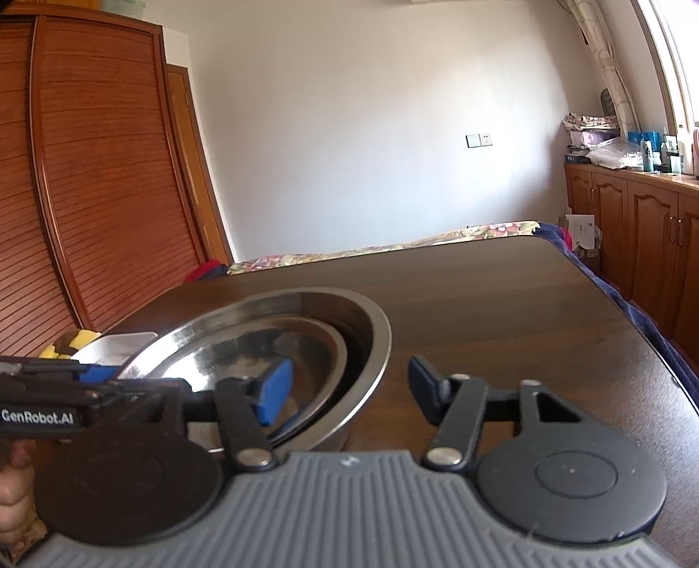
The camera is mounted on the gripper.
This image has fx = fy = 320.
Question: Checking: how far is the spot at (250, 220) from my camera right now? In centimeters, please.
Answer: 236.9 centimeters

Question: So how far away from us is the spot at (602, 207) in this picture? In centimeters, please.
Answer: 132.3 centimeters

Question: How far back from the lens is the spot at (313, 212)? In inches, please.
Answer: 88.1 inches

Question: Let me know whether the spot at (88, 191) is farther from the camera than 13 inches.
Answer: yes

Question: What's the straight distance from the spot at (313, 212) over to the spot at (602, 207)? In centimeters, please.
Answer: 187.1 centimeters

